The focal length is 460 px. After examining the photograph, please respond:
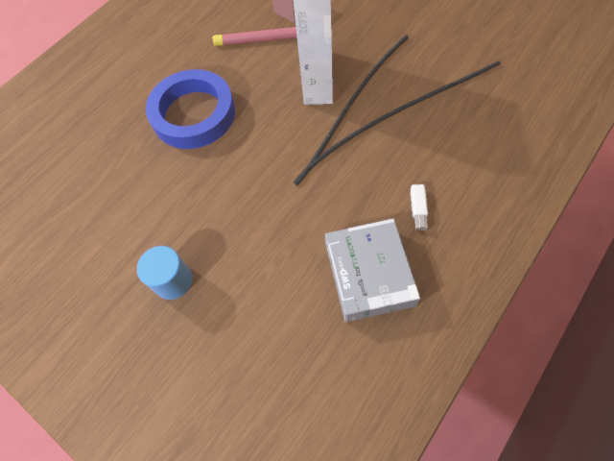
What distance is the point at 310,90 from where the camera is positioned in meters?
0.568

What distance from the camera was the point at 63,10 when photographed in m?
1.671

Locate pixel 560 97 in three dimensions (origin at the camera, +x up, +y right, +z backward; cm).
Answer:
(16.6, 31.6, -57.0)

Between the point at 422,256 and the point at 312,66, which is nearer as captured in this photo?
the point at 422,256

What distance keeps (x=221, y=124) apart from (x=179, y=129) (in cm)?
5.0

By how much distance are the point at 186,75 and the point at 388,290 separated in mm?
380

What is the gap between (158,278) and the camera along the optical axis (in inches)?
17.72

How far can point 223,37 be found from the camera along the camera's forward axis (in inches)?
24.99

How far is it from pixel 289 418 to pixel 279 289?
12.7 cm

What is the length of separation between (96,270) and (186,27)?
0.380m

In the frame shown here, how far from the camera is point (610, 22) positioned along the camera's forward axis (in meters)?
0.619

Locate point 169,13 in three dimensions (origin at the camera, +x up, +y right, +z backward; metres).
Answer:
(0.323, -0.205, -0.682)

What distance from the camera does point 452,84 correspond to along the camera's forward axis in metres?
0.583

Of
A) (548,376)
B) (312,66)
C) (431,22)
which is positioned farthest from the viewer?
(548,376)

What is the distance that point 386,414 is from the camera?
16.79 inches

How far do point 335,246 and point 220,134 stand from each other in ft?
0.718

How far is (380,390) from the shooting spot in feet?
1.430

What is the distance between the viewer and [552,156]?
0.535 metres

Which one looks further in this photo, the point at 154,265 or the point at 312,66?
the point at 312,66

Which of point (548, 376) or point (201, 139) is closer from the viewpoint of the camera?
point (201, 139)

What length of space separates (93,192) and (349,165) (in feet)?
1.020

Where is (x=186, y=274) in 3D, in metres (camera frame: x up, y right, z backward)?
(-0.045, -0.125, -0.477)

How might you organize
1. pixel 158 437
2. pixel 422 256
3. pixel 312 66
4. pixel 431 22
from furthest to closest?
pixel 431 22
pixel 312 66
pixel 422 256
pixel 158 437
